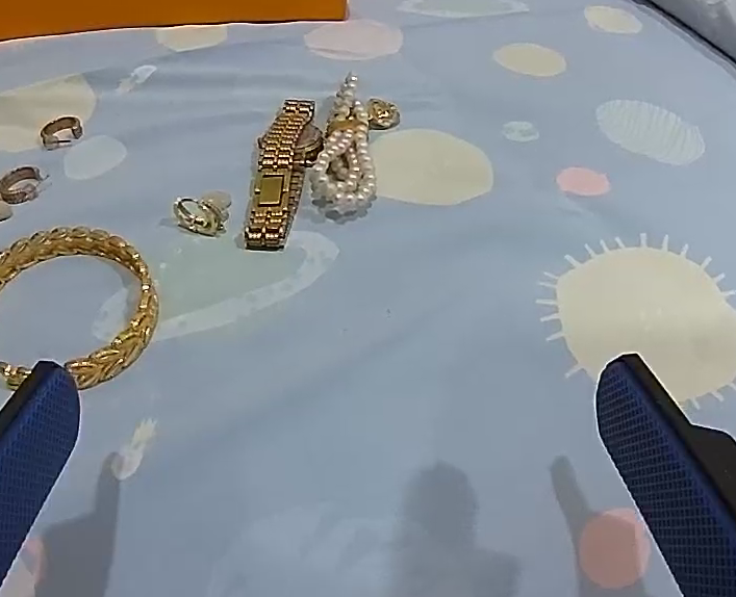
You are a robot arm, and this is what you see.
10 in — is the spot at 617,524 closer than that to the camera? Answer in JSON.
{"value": true}
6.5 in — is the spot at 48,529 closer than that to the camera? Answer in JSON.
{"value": true}
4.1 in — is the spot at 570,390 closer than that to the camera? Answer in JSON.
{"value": false}
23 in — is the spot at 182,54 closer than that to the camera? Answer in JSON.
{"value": true}
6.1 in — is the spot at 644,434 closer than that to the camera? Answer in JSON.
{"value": true}
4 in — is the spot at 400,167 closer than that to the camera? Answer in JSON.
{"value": false}
